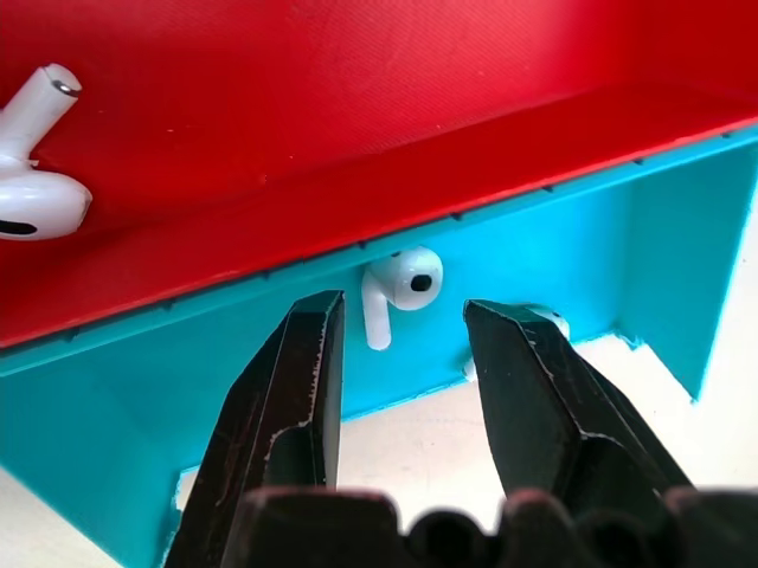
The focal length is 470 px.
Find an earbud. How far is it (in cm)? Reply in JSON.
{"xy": [404, 281], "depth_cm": 11.0}
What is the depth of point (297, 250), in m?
0.078
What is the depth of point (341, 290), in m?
0.109
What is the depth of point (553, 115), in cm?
10.3
